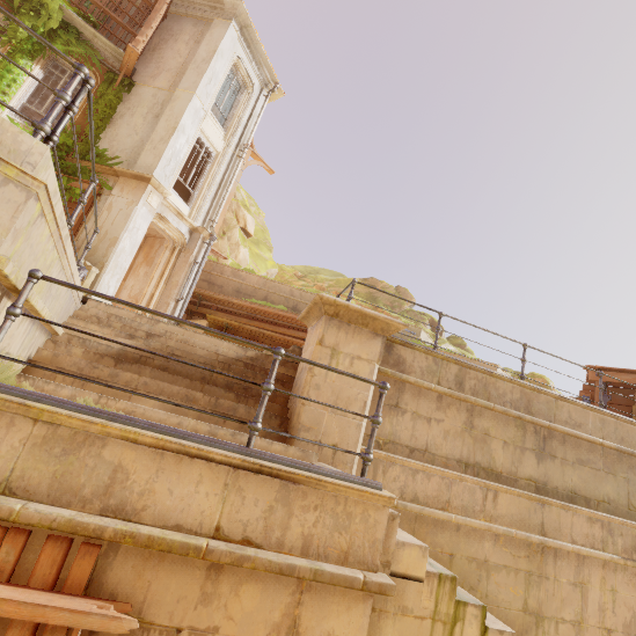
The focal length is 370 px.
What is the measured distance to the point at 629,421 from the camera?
318 inches

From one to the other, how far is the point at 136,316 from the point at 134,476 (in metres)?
5.51

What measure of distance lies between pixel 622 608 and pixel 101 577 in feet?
29.4

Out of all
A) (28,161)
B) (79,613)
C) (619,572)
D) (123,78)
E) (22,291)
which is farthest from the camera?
(123,78)

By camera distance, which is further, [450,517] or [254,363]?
[254,363]

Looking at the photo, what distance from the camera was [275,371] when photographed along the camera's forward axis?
357cm

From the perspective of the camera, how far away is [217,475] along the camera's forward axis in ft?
10.5

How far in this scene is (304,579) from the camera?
3.07 meters

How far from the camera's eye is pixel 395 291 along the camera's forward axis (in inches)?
1190

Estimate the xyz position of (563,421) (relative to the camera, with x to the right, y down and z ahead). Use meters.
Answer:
(5.21, 2.18, 7.67)

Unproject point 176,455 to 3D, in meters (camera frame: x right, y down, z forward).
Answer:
(-1.17, 1.15, 3.16)

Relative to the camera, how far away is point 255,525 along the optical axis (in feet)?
10.4

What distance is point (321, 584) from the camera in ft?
10.5

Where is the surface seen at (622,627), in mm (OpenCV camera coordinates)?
(5598, 5671, 6652)

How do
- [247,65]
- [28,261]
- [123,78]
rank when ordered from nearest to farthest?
[28,261] → [123,78] → [247,65]

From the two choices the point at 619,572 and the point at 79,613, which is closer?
the point at 79,613

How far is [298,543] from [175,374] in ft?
12.3

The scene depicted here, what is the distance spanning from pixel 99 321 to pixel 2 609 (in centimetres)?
540

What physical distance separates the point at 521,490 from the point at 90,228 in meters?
12.9

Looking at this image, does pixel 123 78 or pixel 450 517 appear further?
pixel 123 78

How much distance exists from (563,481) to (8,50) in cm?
1870

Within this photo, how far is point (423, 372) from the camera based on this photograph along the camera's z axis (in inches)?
281

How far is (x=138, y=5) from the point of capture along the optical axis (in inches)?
585
